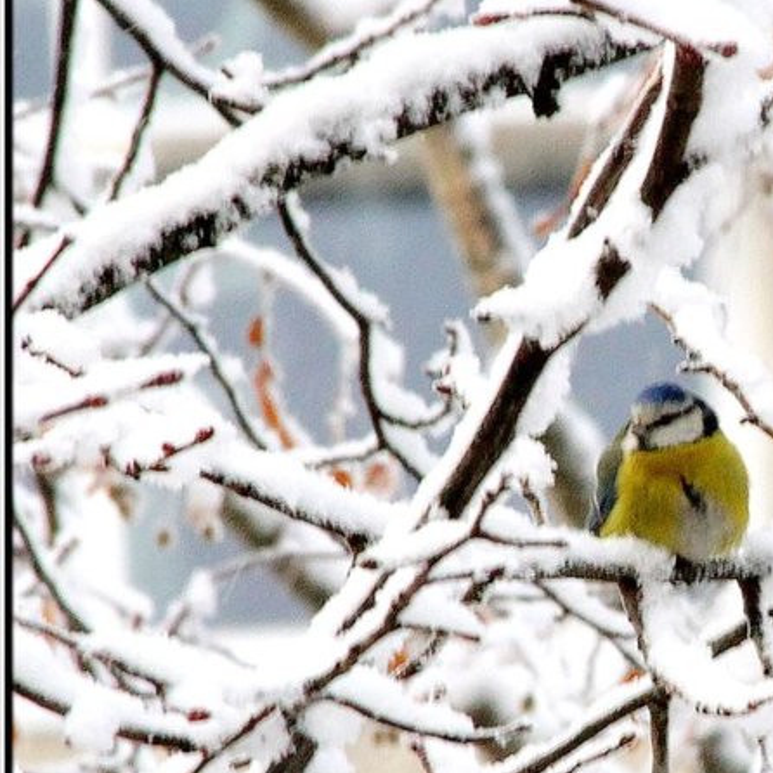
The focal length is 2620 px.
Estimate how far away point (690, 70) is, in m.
0.873
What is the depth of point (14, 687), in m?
0.992
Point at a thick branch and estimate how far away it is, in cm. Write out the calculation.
Position in the image: (314, 146)
Endpoints: (28, 297), (584, 21)
Size in the image = sqrt((584 - 28)^2 + (297 - 21)^2) = 621 px
Actual size ≈ 24.8 cm
Distance = focal length * actual size / size in the image = 2620 * 24.8 / 621 = 104.6 cm
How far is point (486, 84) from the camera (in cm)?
104.4
